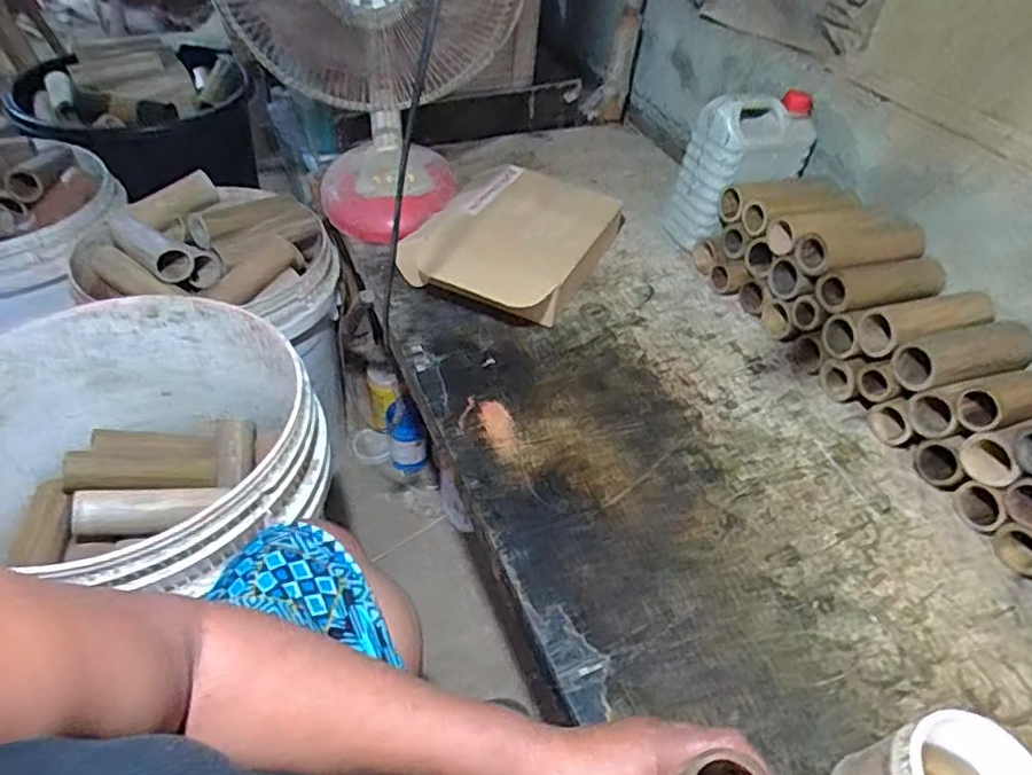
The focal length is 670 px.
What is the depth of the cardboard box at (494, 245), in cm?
99.2
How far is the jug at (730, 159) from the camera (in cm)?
104.8
